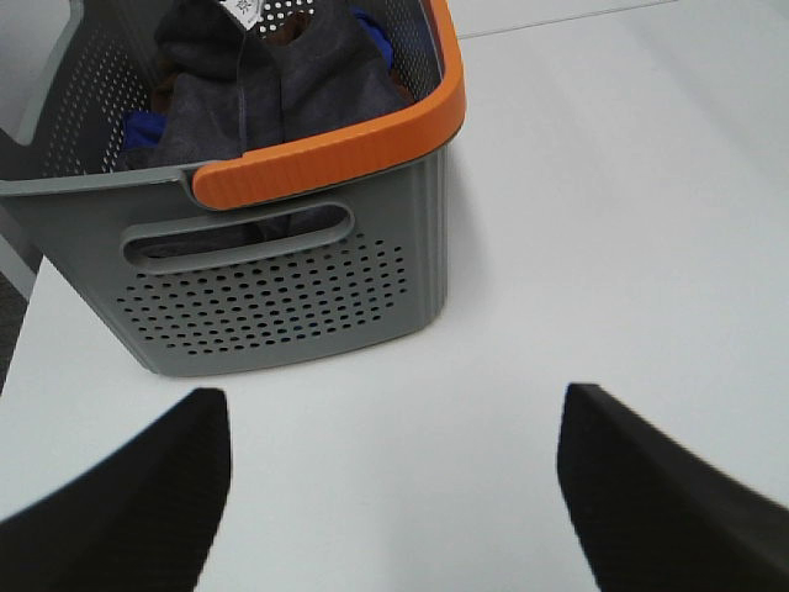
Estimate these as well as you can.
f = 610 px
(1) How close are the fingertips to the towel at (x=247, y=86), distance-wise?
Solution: roughly 43.2 centimeters
